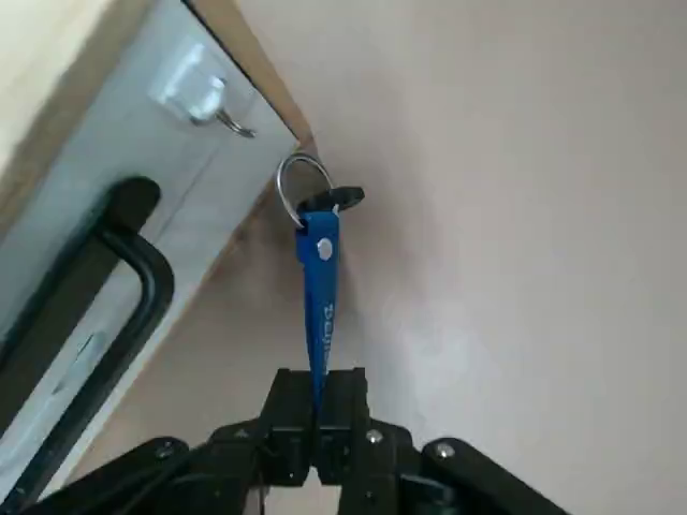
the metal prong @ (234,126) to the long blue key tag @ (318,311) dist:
9.5 cm
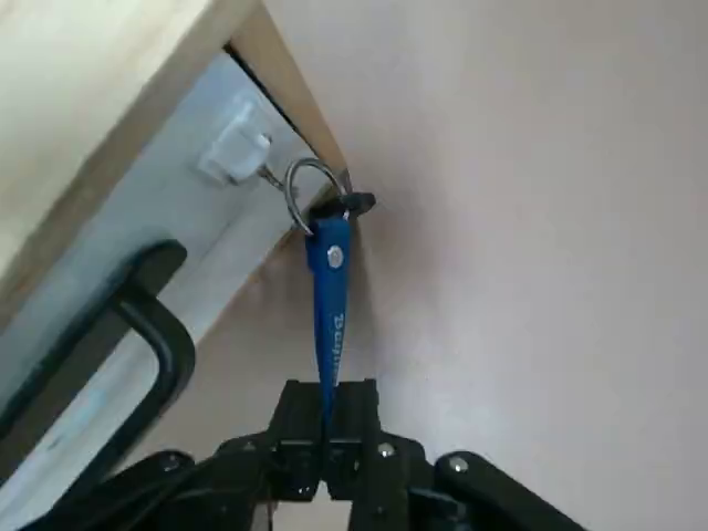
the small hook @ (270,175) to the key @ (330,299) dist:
5.7 cm
